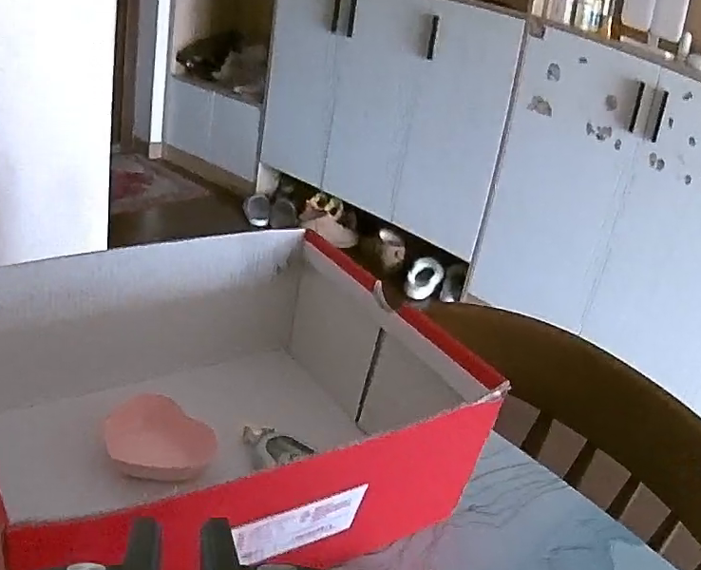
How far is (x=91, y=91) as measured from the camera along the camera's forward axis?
1233 millimetres

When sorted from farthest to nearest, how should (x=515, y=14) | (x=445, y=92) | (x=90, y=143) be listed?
1. (x=445, y=92)
2. (x=515, y=14)
3. (x=90, y=143)

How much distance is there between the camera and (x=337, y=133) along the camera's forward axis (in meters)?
2.456

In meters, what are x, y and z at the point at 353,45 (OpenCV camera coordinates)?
(0.039, -0.803, 2.312)

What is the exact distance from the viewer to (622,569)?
1.411 feet

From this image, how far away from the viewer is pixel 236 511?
29.3 centimetres

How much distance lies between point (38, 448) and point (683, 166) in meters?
1.765

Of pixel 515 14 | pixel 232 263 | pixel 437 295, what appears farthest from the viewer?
pixel 437 295

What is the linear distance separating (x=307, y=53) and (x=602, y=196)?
115.0 centimetres

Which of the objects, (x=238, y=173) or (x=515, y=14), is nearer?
(x=515, y=14)

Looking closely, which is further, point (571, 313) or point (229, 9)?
point (229, 9)

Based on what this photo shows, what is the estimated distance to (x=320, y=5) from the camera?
2357mm

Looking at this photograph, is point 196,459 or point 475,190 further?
point 475,190

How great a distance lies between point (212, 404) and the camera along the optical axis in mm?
490

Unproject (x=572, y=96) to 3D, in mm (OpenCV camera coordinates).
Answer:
(637, -527, 1887)

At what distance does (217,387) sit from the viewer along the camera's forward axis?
51.0 centimetres

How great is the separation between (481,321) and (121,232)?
2.007 meters

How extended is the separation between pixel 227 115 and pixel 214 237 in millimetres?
2426

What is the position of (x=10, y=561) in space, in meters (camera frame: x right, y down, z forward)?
(-0.126, 0.105, 0.234)

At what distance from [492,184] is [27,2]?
4.758ft

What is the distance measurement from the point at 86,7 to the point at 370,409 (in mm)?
1001

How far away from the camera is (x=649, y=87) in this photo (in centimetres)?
174.1

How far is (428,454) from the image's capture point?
1.214 ft
